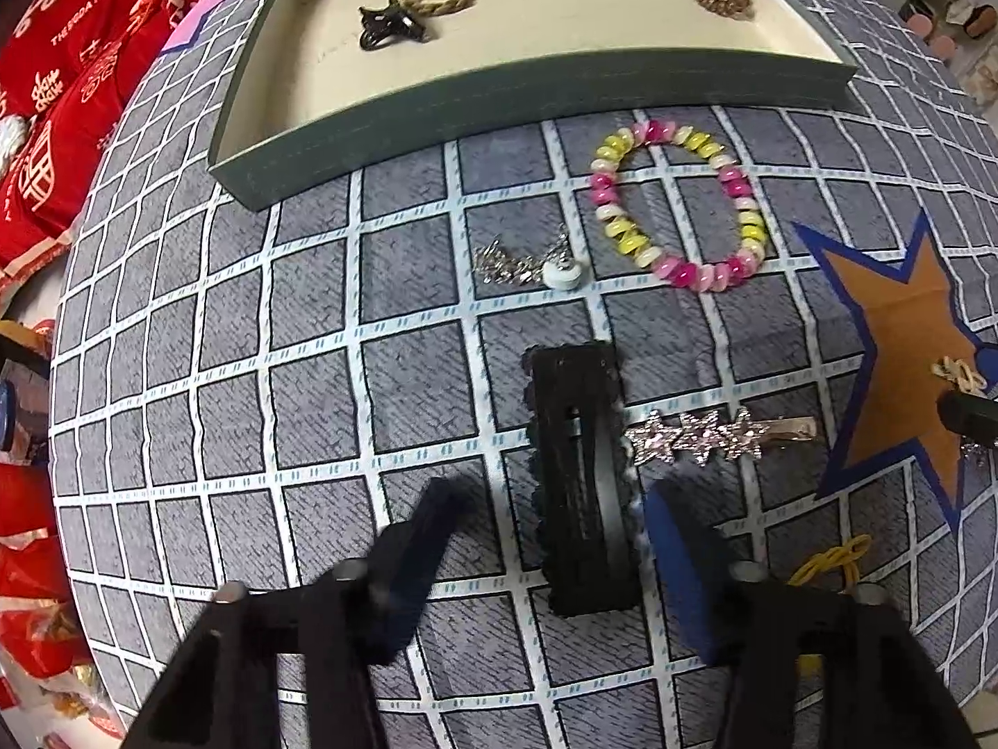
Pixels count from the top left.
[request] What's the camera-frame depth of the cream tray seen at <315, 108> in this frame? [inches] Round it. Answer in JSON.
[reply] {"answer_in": 6}
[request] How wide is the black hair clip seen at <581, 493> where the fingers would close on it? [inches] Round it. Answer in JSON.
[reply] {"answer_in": 1}
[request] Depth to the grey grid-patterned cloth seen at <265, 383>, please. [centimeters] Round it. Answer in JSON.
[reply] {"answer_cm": 13}
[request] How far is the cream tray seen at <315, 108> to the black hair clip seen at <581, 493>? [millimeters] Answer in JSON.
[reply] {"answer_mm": 202}
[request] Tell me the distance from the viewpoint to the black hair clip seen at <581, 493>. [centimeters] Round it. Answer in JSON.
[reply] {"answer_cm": 12}
